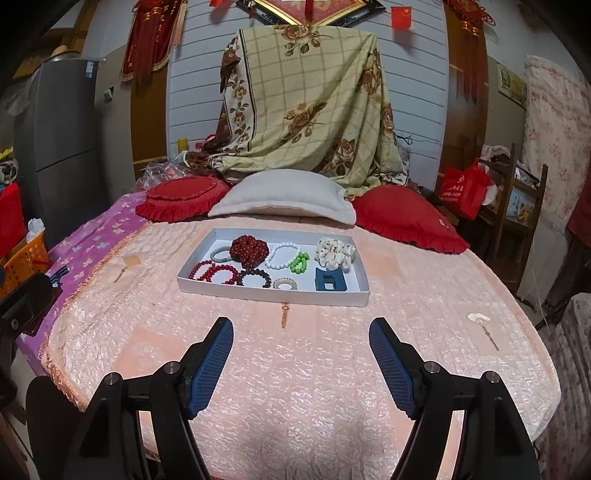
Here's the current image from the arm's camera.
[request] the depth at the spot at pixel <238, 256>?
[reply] About 45.6 centimetres
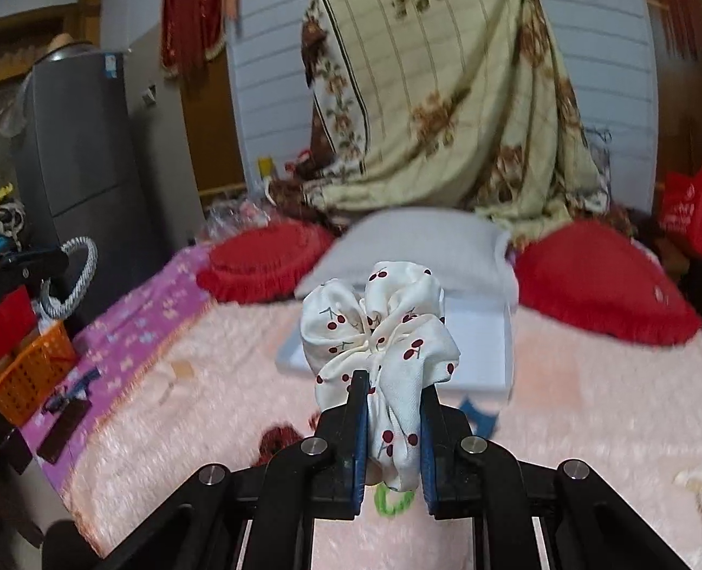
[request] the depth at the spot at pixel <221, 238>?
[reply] About 108.6 centimetres
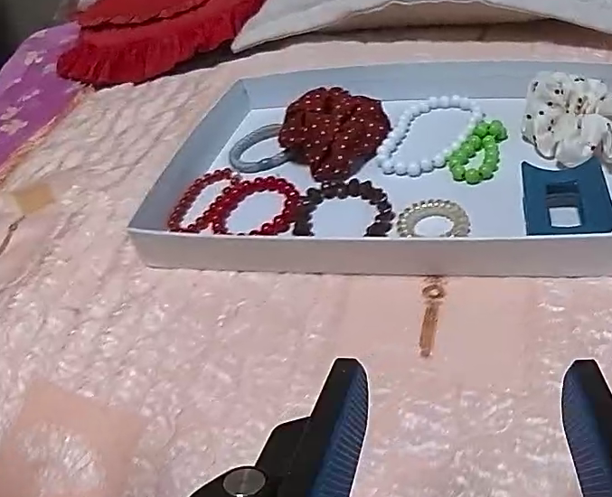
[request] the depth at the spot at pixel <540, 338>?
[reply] About 25.4 centimetres
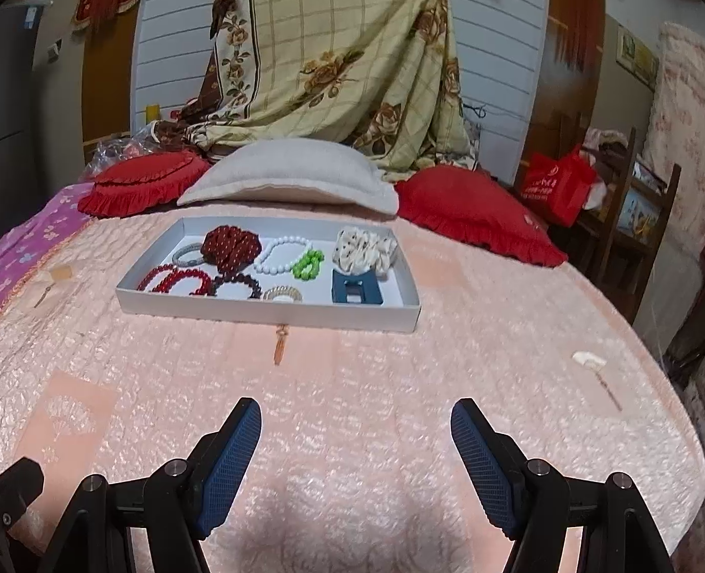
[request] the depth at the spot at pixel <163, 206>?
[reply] About 56.0 centimetres
